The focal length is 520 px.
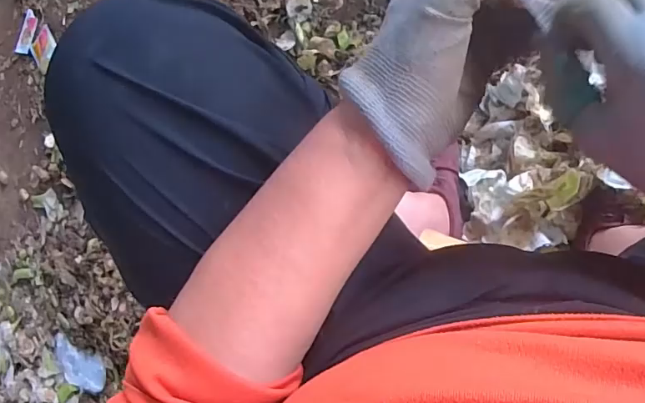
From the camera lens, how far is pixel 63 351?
2.927 ft

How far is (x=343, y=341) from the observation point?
275mm

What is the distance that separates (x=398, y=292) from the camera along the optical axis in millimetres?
299

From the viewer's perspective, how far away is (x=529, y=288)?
23.7 centimetres

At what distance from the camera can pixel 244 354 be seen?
0.834 ft

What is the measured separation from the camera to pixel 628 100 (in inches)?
7.54

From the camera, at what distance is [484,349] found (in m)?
0.207

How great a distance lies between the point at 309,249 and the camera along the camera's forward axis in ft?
0.821

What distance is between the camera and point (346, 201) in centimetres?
25.2
